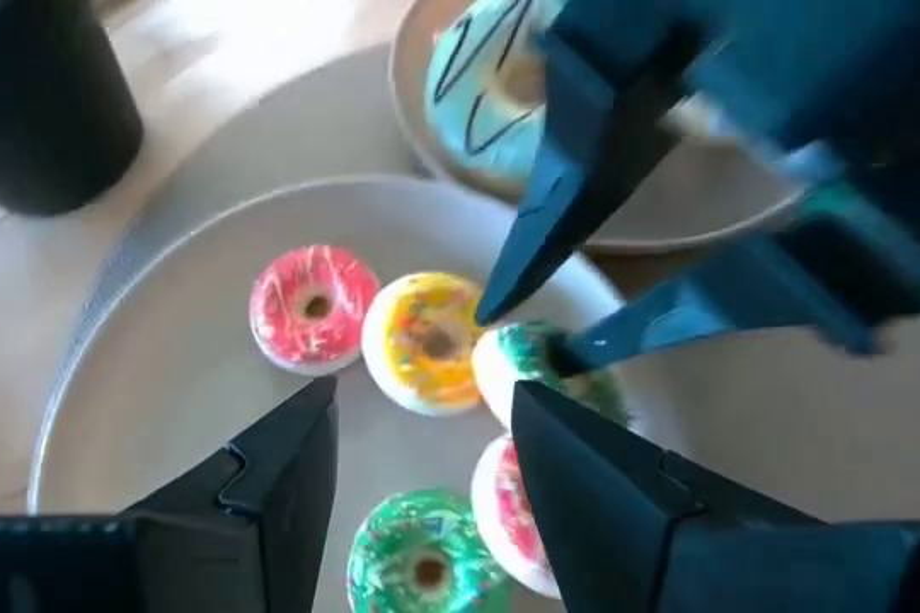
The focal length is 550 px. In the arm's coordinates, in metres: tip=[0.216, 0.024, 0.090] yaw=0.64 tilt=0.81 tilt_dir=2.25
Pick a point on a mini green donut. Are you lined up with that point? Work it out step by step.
Mini green donut: pixel (425, 569)
Going straight down, the gripper lands at: (427, 482)
Error right in the picture ≈ -0.001 m
Error up in the picture ≈ -0.028 m
Picture right, in the arm's axes = (cos(yaw), sin(yaw)) = (cos(0.64), sin(0.64)) = (0.802, 0.597)
Picture up, in the arm's axes = (-sin(yaw), cos(yaw)) = (-0.597, 0.802)
Move = error right · picture right + error up · picture up = -0.001 · (0.802, 0.597) + (-0.028) · (-0.597, 0.802) = (0.016, -0.023) m
Target = tip + move = (0.216, 0.024) + (0.016, -0.023) = (0.232, 0.001) m
Distance to move = √(0.016² + (-0.023)²) = 0.028 m
Lined up (within 0.02 m)? 0.028 ≥ 0.02, so no
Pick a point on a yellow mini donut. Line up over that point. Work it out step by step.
Yellow mini donut: pixel (421, 331)
Going straight down, the gripper lands at: (427, 482)
Error right in the picture ≈ -0.001 m
Error up in the picture ≈ 0.046 m
Picture right, in the arm's axes = (cos(yaw), sin(yaw)) = (cos(0.64), sin(0.64)) = (0.802, 0.597)
Picture up, in the arm's axes = (-sin(yaw), cos(yaw)) = (-0.597, 0.802)
Move = error right · picture right + error up · picture up = -0.001 · (0.802, 0.597) + 0.046 · (-0.597, 0.802) = (-0.028, 0.036) m
Target = tip + move = (0.216, 0.024) + (-0.028, 0.036) = (0.188, 0.060) m
Distance to move = √((-0.028)² + 0.036²) = 0.046 m
Lined up before moving (within 0.02 m)? 0.046 ≥ 0.02, so no
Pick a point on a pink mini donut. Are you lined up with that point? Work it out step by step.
Pink mini donut: pixel (316, 288)
Going straight down, the gripper lands at: (427, 482)
Error right in the picture ≈ -0.041 m
Error up in the picture ≈ 0.069 m
Picture right, in the arm's axes = (cos(yaw), sin(yaw)) = (cos(0.64), sin(0.64)) = (0.802, 0.597)
Picture up, in the arm's axes = (-sin(yaw), cos(yaw)) = (-0.597, 0.802)
Move = error right · picture right + error up · picture up = -0.041 · (0.802, 0.597) + 0.069 · (-0.597, 0.802) = (-0.074, 0.031) m
Target = tip + move = (0.216, 0.024) + (-0.074, 0.031) = (0.142, 0.055) m
Distance to move = √((-0.074)² + 0.031²) = 0.080 m
Lined up (within 0.02 m)? 0.080 ≥ 0.02, so no
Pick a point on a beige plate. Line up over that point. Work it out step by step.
Beige plate: pixel (709, 194)
Going straight down, the gripper lands at: (427, 482)
Error right in the picture ≈ 0.118 m
Error up in the picture ≈ 0.109 m
Picture right, in the arm's axes = (cos(yaw), sin(yaw)) = (cos(0.64), sin(0.64)) = (0.802, 0.597)
Picture up, in the arm's axes = (-sin(yaw), cos(yaw)) = (-0.597, 0.802)
Move = error right · picture right + error up · picture up = 0.118 · (0.802, 0.597) + 0.109 · (-0.597, 0.802) = (0.030, 0.158) m
Target = tip + move = (0.216, 0.024) + (0.030, 0.158) = (0.246, 0.182) m
Distance to move = √(0.030² + 0.158²) = 0.161 m
Lined up before moving (within 0.02 m)? 0.161 ≥ 0.02, so no
